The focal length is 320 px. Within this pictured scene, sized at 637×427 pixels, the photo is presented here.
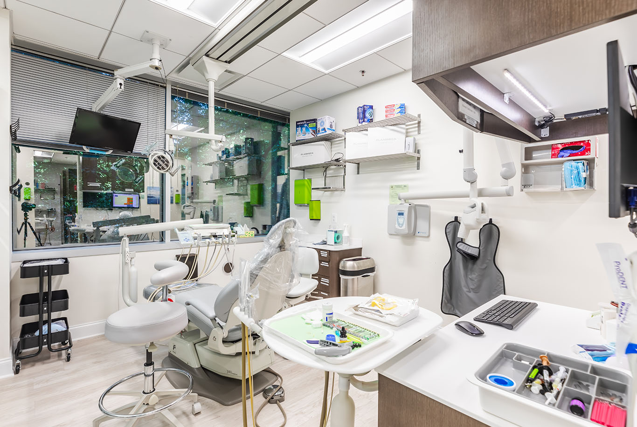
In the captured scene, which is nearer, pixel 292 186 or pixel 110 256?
pixel 110 256

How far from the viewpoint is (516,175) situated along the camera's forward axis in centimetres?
264

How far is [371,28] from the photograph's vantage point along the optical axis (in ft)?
8.68

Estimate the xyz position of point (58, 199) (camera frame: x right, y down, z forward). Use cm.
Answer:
(-253, -13, 308)

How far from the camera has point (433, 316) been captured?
1311mm

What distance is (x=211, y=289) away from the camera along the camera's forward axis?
262cm

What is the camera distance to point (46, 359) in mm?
2646

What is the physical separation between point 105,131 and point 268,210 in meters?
2.25

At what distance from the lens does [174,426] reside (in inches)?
69.1

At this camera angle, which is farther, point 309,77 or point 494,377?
point 309,77

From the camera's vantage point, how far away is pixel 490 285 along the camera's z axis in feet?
8.84

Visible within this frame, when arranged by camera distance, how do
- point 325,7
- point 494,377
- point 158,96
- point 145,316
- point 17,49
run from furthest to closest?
point 158,96
point 17,49
point 325,7
point 145,316
point 494,377

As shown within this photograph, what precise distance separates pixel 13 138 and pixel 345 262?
10.5 ft

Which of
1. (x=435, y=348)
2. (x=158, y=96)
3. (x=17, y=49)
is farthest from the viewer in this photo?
(x=158, y=96)

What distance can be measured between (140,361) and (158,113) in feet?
8.71

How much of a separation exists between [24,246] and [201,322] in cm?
215

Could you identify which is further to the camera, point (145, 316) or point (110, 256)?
point (110, 256)

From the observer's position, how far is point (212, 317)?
2062 millimetres

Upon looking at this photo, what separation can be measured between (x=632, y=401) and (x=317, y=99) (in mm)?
4173

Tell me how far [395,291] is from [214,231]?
2048mm

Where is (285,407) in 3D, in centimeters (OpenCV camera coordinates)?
(-21, 123, 201)

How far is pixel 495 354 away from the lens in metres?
0.98

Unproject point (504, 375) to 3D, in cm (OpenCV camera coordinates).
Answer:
(55, 48, 94)
